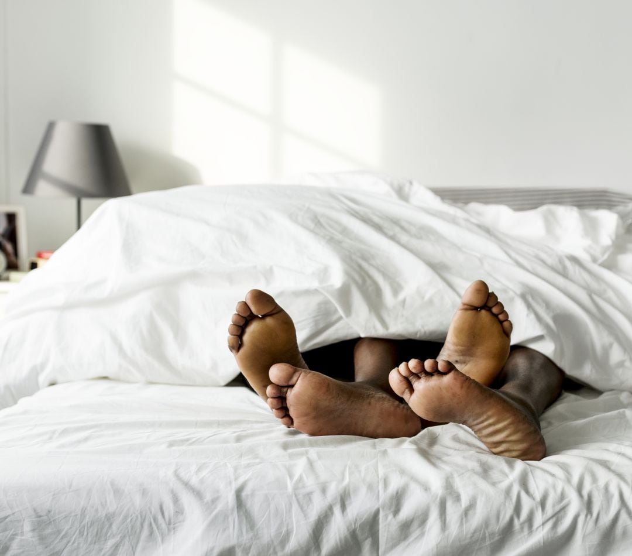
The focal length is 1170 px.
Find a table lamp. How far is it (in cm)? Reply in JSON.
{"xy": [78, 164], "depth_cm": 329.3}
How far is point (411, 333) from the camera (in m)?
2.121
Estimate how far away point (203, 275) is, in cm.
221.1
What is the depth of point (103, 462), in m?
1.722
